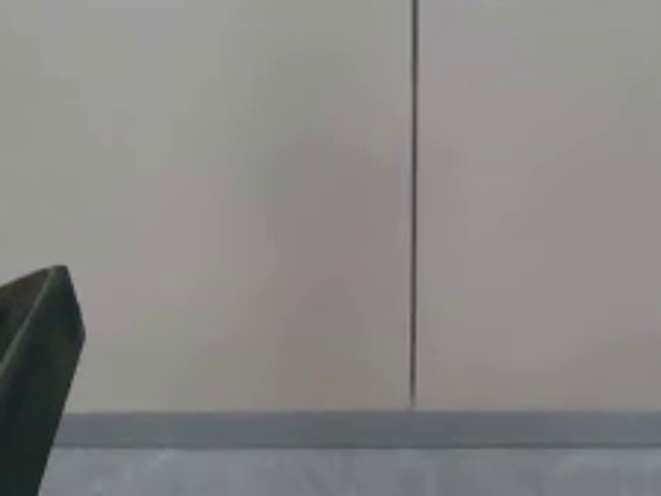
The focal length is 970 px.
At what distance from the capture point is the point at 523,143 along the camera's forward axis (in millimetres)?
594

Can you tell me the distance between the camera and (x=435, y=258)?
25.88 inches

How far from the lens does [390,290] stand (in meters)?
0.679

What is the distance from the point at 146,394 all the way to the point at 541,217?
0.336 meters

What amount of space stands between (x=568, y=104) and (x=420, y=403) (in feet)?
0.930

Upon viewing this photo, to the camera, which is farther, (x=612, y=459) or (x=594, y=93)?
(x=612, y=459)

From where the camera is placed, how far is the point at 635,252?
0.650 metres

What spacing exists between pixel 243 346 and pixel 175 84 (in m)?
0.222

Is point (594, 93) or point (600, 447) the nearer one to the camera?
point (594, 93)

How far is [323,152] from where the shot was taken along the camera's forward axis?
60.3 cm

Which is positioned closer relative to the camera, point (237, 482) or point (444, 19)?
point (444, 19)

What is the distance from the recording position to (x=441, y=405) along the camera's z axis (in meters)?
0.758

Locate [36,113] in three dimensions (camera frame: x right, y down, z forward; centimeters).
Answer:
(-17.4, -7.9, 58.7)

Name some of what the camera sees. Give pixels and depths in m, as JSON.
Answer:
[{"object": "double cabinet doors", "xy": [411, 93], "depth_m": 0.573}]

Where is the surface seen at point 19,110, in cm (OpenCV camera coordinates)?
(-18.5, -8.0, 58.7)

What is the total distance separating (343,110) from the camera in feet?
1.914

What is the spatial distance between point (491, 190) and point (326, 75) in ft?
0.435

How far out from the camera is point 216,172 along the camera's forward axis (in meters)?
0.614
